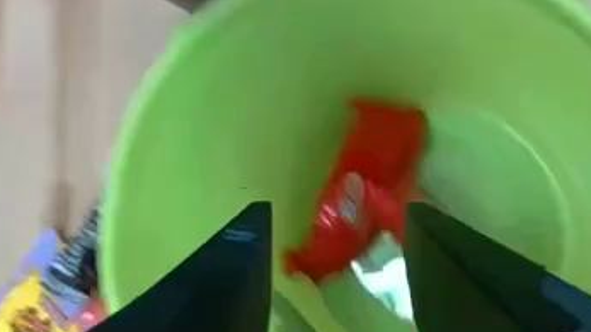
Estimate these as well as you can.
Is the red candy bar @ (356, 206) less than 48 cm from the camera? yes
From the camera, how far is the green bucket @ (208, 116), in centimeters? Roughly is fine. It's about 18 cm away.
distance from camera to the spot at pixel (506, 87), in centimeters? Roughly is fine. Looks like 18 cm.
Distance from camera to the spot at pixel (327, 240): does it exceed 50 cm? no
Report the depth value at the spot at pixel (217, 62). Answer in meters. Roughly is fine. 0.17 m, roughly.
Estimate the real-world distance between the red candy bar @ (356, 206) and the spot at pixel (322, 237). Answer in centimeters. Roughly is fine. roughly 2 cm
